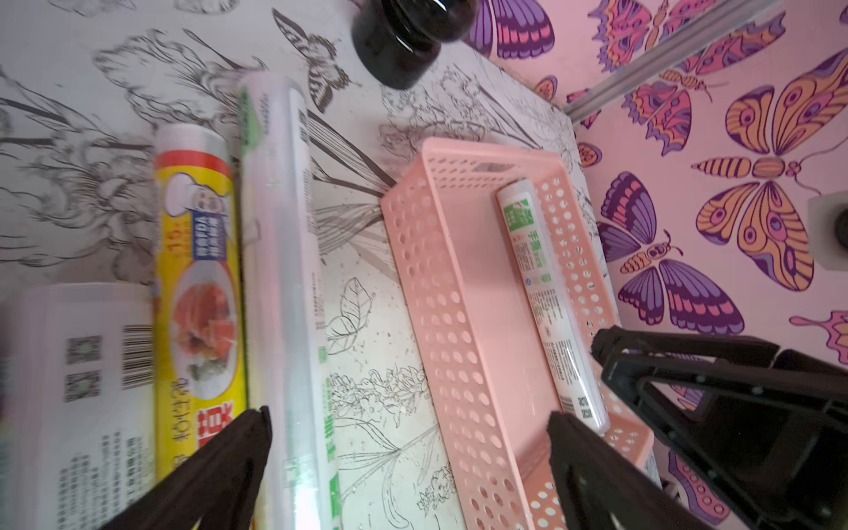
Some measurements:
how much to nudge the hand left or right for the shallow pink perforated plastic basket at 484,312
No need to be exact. Roughly 0.08 metres right.
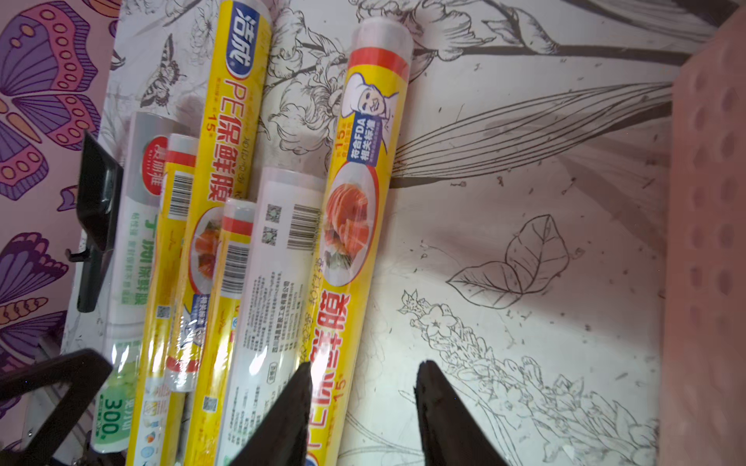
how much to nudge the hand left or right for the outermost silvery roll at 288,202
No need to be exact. Roughly 0.05 metres left.
